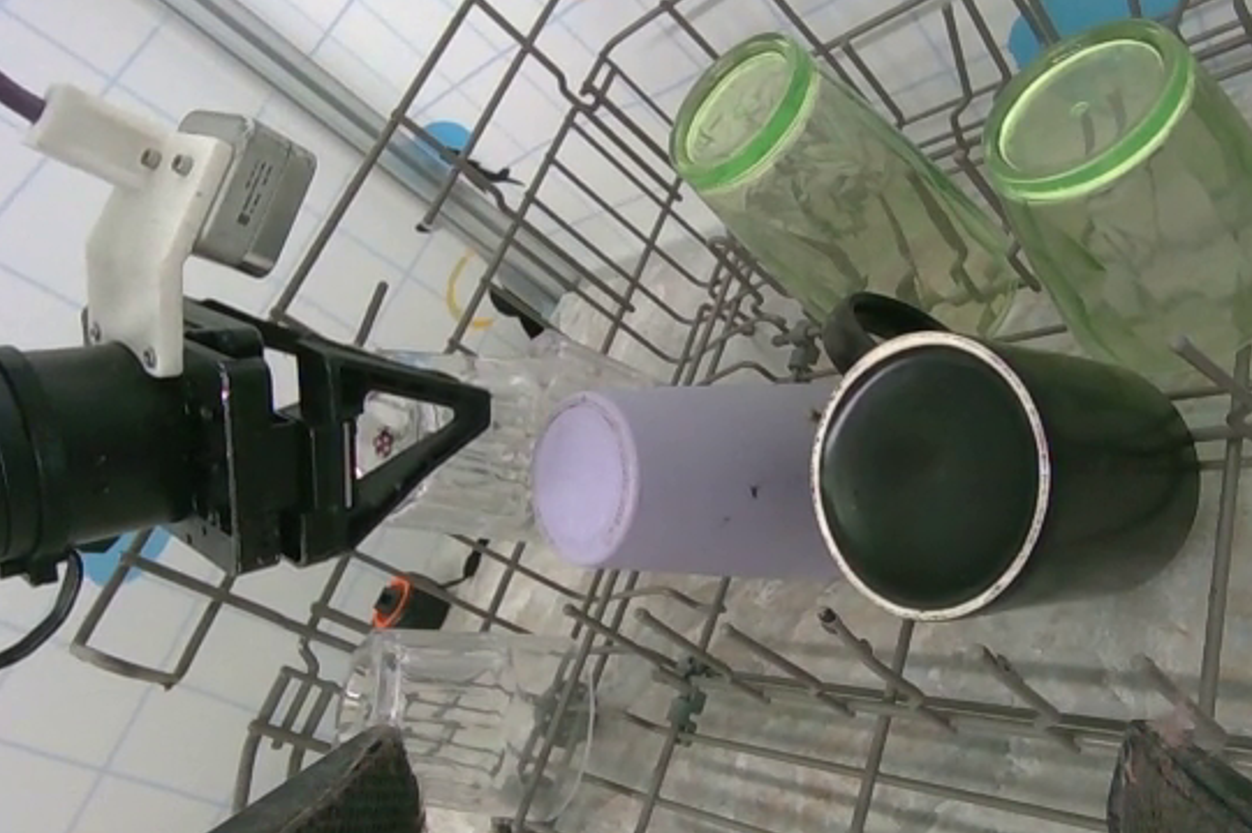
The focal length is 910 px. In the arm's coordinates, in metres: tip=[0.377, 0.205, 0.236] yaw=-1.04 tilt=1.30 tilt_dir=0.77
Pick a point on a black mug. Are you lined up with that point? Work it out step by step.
Black mug: at (991, 477)
Where the gripper would land if it went straight down: below the image
Error right in the image: about -0.009 m
Error up in the image: about 0.114 m
Image right, in the arm's axes = (cos(yaw), sin(yaw)) = (cos(-1.04), sin(-1.04)) = (0.506, -0.862)
Image up, in the arm's axes = (-sin(yaw), cos(yaw)) = (0.862, 0.506)
Move = error right * image right + error up * image up = -0.009 * (0.506, -0.862) + 0.114 * (0.862, 0.506) = (0.094, 0.065) m
Goal = tip + move = (0.377, 0.205) + (0.094, 0.065) = (0.471, 0.270) m
Distance to move = sqrt(0.094^2 + 0.065^2) = 0.114 m
Lined up (within 0.02 m)? 0.114 >= 0.02, so no
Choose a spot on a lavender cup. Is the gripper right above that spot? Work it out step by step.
Lavender cup: at (688, 489)
Where the gripper would land if it went straight down: below the image
Error right in the image: about -0.108 m
Error up in the image: about 0.158 m
Image right, in the arm's axes = (cos(yaw), sin(yaw)) = (cos(-1.04), sin(-1.04)) = (0.506, -0.862)
Image up, in the arm's axes = (-sin(yaw), cos(yaw)) = (0.862, 0.506)
Move = error right * image right + error up * image up = -0.108 * (0.506, -0.862) + 0.158 * (0.862, 0.506) = (0.082, 0.173) m
Goal = tip + move = (0.377, 0.205) + (0.082, 0.173) = (0.459, 0.378) m
Distance to move = sqrt(0.082^2 + 0.173^2) = 0.191 m
Lined up (within 0.02 m)? 0.191 >= 0.02, so no
